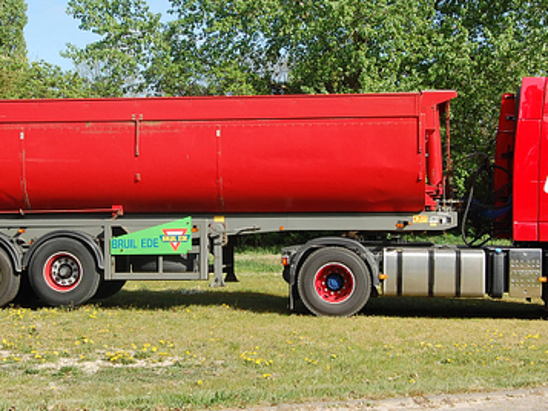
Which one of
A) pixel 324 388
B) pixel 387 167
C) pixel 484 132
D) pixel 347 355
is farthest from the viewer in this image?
pixel 484 132

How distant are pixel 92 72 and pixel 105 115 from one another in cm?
1893

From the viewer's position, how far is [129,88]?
29.1m

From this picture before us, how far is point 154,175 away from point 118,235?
1.25 m

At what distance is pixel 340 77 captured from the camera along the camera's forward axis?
91.3ft

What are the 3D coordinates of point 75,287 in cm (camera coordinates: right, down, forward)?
(-330, 137, 1511)

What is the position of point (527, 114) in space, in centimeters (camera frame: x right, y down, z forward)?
(401, -145, 1448)

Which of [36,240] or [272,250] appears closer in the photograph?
[36,240]

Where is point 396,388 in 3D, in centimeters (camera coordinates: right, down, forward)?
(114, 170, 850)

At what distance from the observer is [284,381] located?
29.8 feet

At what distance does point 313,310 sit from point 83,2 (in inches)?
693

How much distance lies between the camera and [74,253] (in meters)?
15.0

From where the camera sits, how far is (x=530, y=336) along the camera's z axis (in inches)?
496

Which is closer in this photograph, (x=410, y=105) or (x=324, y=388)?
(x=324, y=388)

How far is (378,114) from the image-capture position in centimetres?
1449

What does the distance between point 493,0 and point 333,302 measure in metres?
17.0

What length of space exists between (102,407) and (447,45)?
21.1 metres

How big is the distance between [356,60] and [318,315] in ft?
43.6

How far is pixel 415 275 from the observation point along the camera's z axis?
14.7 m

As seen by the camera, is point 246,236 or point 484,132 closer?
point 246,236

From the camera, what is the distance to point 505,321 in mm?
14871

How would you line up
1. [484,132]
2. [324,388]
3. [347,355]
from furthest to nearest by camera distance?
[484,132], [347,355], [324,388]

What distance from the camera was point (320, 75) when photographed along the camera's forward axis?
2765cm
